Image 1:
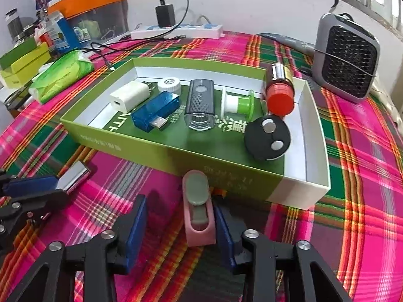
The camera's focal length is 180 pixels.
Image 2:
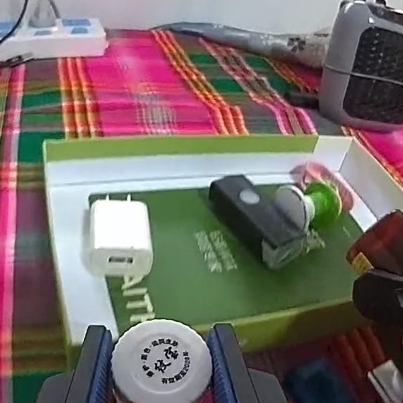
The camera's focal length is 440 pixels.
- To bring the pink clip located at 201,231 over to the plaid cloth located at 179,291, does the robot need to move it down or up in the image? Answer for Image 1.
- Down.
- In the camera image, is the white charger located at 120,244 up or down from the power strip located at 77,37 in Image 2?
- Down.
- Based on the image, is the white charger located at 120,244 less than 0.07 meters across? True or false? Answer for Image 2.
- True.
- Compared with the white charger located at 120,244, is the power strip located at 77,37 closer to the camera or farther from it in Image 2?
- Farther.
